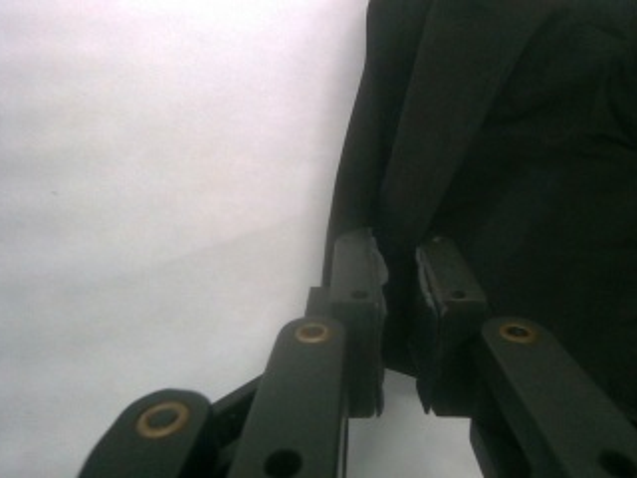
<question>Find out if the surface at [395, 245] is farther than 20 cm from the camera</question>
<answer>No.</answer>
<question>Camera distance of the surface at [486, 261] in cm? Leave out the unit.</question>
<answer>11.9</answer>
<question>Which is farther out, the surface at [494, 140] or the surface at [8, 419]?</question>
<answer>surface at [494, 140]</answer>
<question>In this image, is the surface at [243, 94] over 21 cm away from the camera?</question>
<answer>No.</answer>
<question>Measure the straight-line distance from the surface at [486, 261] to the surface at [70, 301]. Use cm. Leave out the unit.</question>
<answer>10.7</answer>
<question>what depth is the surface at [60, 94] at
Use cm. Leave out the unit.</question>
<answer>12.3</answer>
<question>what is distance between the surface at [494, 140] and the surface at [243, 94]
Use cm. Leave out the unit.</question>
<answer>8.0</answer>
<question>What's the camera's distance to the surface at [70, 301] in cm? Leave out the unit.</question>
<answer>10.6</answer>
